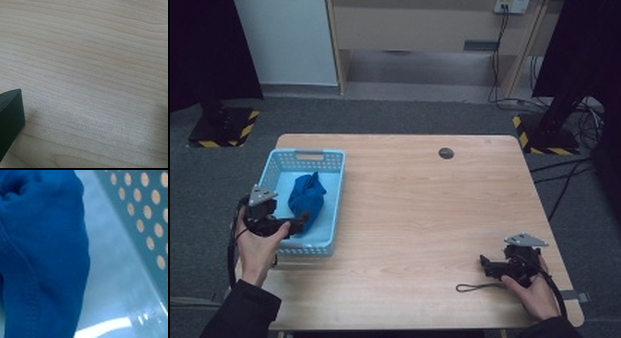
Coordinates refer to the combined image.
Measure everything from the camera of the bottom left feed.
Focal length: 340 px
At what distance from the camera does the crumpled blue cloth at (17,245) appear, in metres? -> around 0.162 m
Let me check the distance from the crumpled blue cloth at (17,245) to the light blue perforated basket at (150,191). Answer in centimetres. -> around 9.8 cm
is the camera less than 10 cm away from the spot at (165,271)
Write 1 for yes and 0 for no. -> 0
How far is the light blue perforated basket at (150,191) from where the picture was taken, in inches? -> around 8.5 in
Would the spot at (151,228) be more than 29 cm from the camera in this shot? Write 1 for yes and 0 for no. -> 0
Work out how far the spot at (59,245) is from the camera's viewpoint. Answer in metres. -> around 0.170 m
